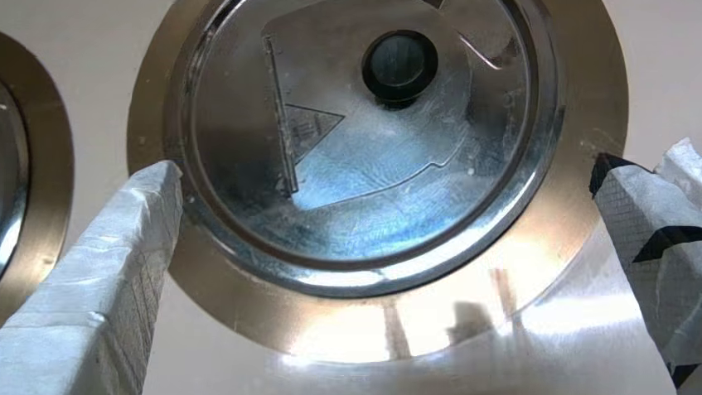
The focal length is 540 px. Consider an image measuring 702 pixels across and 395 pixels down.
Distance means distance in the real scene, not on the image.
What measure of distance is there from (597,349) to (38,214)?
33.4cm

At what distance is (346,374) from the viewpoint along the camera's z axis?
274 mm

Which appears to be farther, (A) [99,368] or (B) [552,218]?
(B) [552,218]

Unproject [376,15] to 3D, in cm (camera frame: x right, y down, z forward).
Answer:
(1.5, -10.7, 31.4)

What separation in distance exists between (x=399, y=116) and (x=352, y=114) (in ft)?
0.087

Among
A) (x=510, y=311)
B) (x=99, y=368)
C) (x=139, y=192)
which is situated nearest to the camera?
(x=99, y=368)

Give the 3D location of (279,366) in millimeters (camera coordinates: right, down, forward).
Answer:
(-38, 89, 282)

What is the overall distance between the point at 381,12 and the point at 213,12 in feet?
0.356

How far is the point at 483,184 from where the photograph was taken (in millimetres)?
274

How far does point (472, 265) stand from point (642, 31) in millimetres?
152

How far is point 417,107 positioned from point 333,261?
0.095 meters

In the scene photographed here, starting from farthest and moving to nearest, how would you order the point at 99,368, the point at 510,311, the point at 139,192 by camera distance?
the point at 510,311, the point at 139,192, the point at 99,368

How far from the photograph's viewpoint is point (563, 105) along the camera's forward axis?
10.80 inches

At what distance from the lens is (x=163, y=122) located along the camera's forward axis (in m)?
0.326

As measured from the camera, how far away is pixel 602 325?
0.252 meters

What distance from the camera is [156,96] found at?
0.332 m

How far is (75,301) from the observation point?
0.256ft

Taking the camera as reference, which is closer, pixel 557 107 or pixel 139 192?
pixel 139 192

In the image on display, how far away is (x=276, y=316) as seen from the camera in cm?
28.5

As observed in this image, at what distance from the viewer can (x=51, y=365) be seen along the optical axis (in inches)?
2.64

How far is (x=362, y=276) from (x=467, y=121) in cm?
9.8

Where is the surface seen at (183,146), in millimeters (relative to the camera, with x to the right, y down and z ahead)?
(-100, -30, 318)
